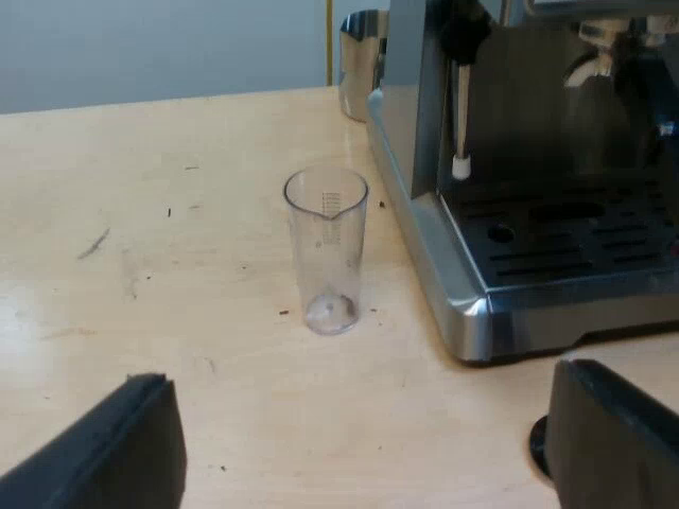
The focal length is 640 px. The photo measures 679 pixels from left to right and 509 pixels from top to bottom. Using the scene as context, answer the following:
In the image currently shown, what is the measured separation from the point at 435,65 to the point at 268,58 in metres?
0.75

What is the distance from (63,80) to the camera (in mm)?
1017

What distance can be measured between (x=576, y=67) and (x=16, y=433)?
406mm

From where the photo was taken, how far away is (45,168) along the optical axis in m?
0.60

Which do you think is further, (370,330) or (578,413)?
(370,330)

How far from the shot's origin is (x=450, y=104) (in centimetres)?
44.1

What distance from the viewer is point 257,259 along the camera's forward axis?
509 mm

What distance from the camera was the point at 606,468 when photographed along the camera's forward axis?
97 mm

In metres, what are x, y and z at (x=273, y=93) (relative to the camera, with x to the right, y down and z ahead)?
(-0.083, -0.195, 0.710)

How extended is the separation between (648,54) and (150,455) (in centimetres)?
32.2

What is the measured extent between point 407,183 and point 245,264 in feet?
0.46

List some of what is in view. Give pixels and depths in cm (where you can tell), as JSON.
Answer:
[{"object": "metal jug", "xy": [361, 58], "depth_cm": 62.9}, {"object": "steam wand", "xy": [462, 106], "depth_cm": 42.7}, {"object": "espresso machine", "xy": [530, 212], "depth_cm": 46.3}, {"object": "clear measuring glass", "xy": [326, 249]}]

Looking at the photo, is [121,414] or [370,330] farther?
[370,330]

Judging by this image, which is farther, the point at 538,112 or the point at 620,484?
the point at 538,112

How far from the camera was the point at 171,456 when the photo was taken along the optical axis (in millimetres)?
112

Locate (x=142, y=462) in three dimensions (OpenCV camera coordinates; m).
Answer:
(-0.032, 0.030, 0.100)

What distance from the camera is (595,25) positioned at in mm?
348

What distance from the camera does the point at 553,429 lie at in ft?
0.39
